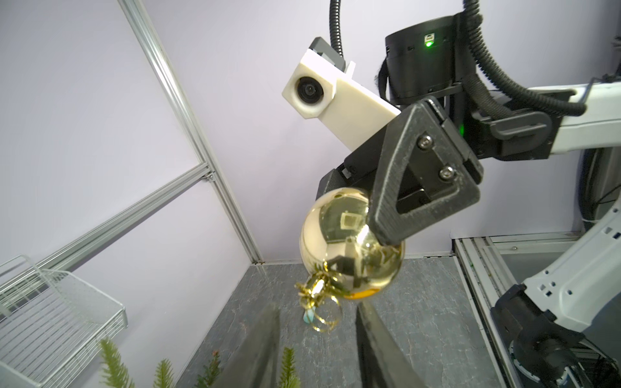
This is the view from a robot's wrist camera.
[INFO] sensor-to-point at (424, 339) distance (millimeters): 464
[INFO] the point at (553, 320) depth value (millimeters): 299
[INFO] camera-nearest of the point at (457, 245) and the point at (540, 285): point at (540, 285)
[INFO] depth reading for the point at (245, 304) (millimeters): 701
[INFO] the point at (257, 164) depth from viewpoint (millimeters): 717
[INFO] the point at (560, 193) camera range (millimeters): 549
